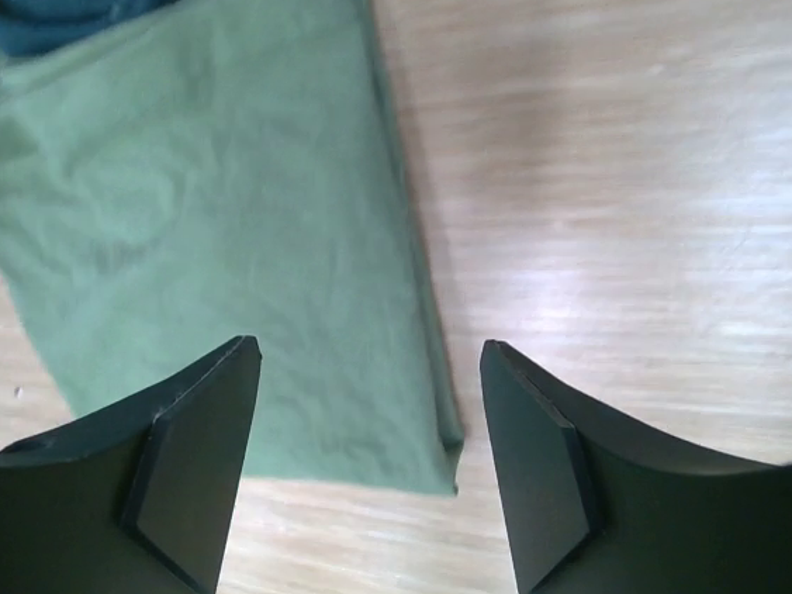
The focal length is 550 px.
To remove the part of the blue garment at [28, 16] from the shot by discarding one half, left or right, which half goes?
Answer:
Left.
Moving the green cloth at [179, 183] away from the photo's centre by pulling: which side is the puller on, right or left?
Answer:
Left.
